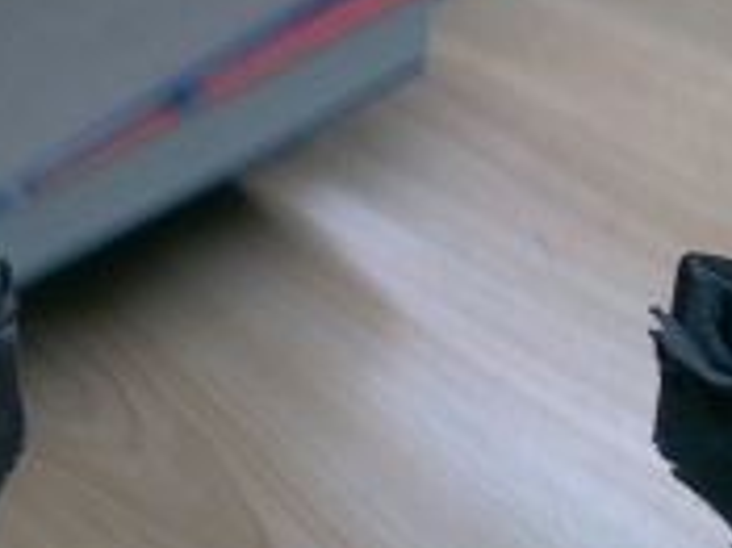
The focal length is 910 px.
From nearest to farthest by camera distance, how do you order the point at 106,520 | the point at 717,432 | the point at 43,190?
1. the point at 717,432
2. the point at 43,190
3. the point at 106,520

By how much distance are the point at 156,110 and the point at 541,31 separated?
15.3cm

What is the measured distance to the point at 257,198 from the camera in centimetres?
23.3

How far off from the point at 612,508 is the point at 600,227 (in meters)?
0.07

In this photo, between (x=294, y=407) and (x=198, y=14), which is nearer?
(x=198, y=14)

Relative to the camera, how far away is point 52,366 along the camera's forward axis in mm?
203

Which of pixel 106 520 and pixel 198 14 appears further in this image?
pixel 106 520

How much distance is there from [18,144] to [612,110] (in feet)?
0.55

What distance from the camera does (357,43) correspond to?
6.81 inches

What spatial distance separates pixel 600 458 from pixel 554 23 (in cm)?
13.8

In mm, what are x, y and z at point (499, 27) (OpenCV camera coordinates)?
(39, -74, 275)

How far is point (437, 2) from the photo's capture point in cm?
28.1

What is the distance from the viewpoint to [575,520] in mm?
189

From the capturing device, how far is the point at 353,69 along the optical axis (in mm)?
176

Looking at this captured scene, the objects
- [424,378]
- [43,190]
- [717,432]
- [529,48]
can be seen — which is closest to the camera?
[717,432]

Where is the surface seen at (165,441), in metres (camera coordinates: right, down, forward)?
(-0.043, 0.036, 0.194)

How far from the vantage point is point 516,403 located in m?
0.20

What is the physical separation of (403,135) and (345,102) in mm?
67

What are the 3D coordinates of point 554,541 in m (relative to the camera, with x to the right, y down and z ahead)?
(0.036, 0.053, 0.186)

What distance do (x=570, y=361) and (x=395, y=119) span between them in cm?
8.3

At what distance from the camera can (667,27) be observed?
276mm

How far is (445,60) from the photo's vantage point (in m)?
0.27
